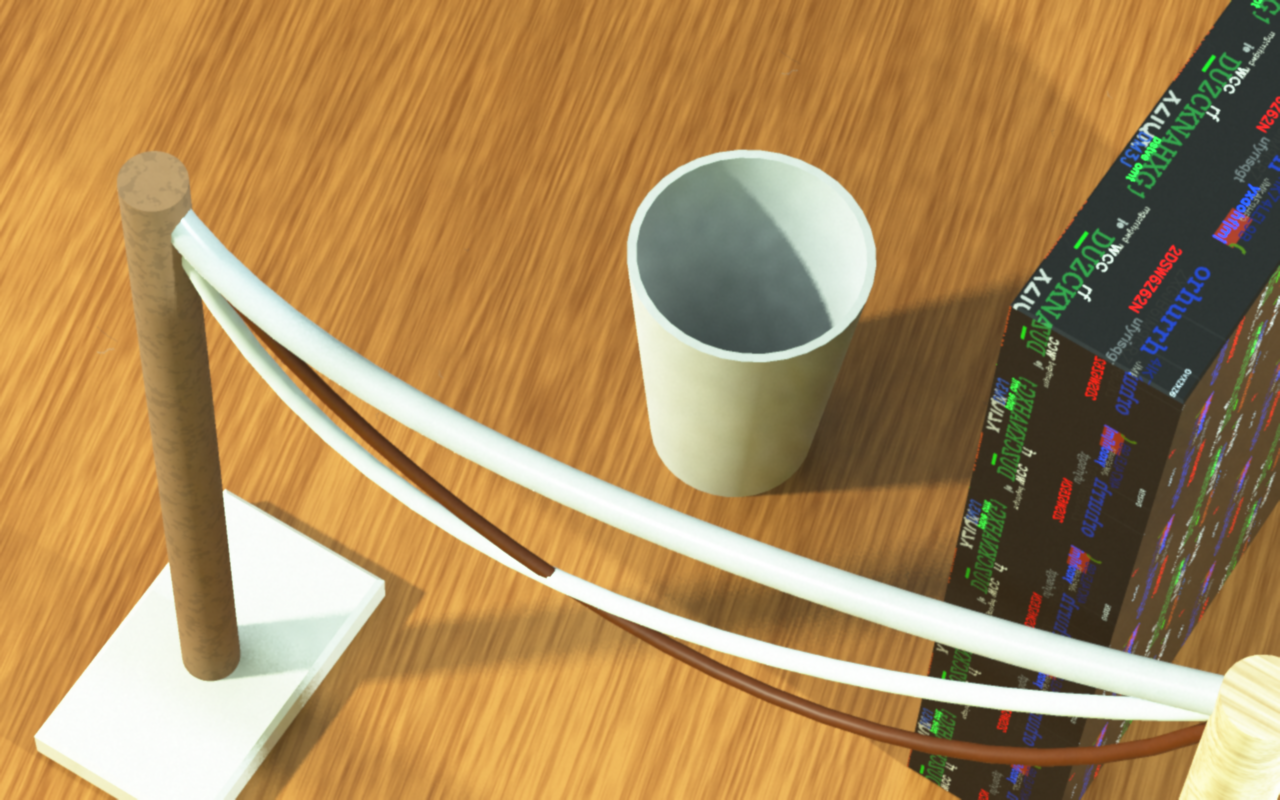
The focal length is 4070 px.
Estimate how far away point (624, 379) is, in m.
1.441
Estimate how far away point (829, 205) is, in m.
1.355
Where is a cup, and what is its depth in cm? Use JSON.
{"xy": [745, 292], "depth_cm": 141.2}
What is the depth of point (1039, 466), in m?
1.166
